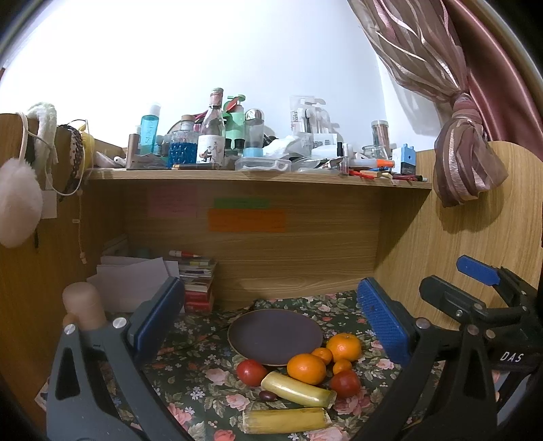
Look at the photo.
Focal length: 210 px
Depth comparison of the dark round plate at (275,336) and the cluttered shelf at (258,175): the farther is the dark round plate.
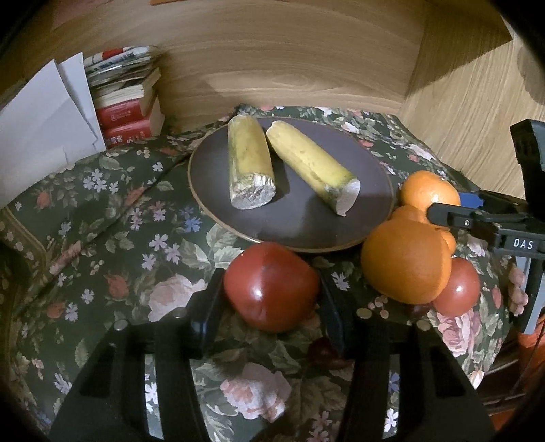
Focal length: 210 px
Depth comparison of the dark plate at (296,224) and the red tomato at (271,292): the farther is the dark plate.
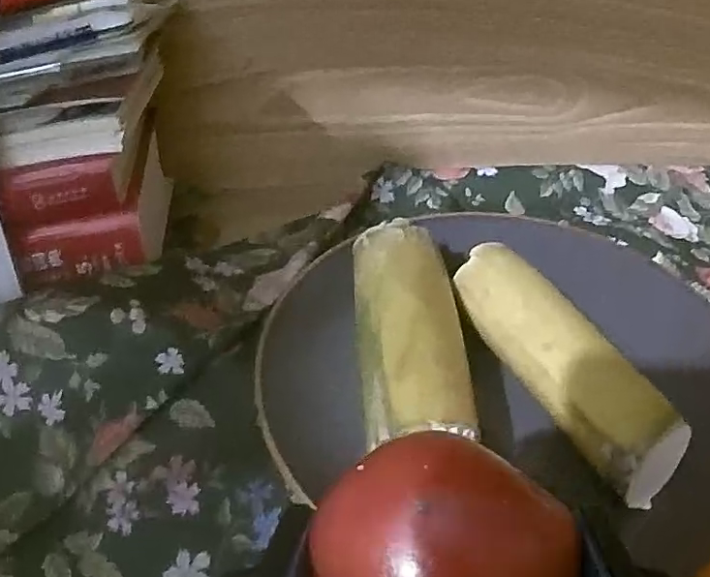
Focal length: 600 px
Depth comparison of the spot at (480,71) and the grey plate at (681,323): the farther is the spot at (480,71).
